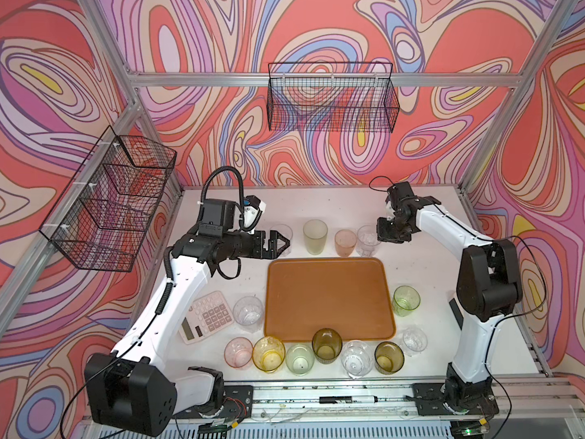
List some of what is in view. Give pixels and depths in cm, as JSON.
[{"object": "frosted pink tumbler", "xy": [345, 240], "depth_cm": 101.8}, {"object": "frosted pale green tumbler", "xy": [315, 230], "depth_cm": 96.3}, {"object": "small clear glass", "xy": [414, 341], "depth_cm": 83.4}, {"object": "pink glass", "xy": [239, 351], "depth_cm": 82.6}, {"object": "clear stemmed glass front", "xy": [357, 356], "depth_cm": 82.3}, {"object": "yellow glass front", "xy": [268, 353], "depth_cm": 82.6}]
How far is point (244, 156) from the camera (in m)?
1.155
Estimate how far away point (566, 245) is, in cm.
77.6
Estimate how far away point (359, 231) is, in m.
0.984
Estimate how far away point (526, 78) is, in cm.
89.5
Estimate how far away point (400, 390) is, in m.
0.776
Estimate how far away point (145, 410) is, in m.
0.393
